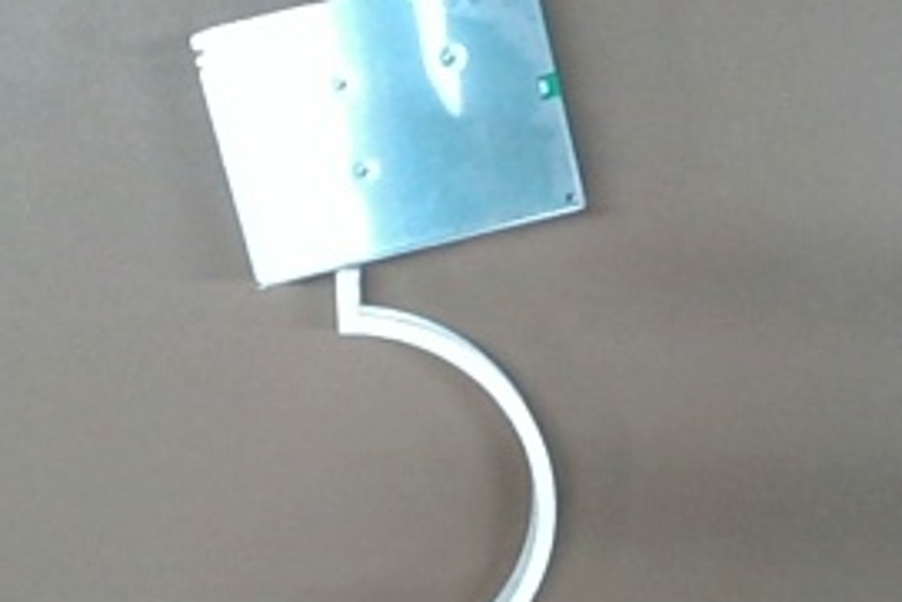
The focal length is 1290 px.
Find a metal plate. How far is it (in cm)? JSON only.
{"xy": [387, 121], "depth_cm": 49.0}
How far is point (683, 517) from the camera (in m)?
0.560
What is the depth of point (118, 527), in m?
0.550
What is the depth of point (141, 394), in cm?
54.1
